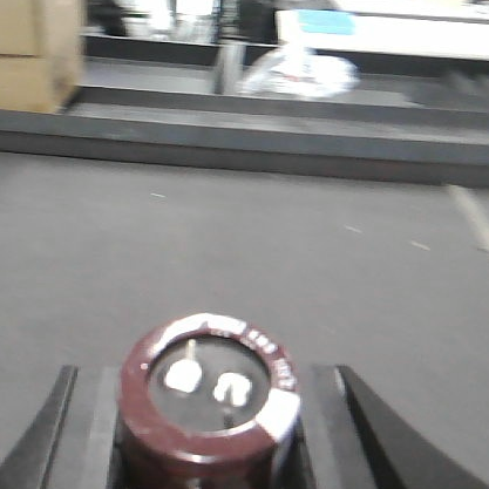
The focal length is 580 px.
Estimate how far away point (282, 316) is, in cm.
68.6
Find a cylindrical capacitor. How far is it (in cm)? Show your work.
Pixel: (209, 399)
Edges: (122, 432), (292, 432)
Span in the image = 292 - 122 = 170 px
Physical span ≈ 2.6 cm
Distance = focal length · physical span / span in the image = 580 · 2.6 / 170 = 8.9 cm
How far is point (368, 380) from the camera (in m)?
0.601
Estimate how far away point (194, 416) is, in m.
0.091
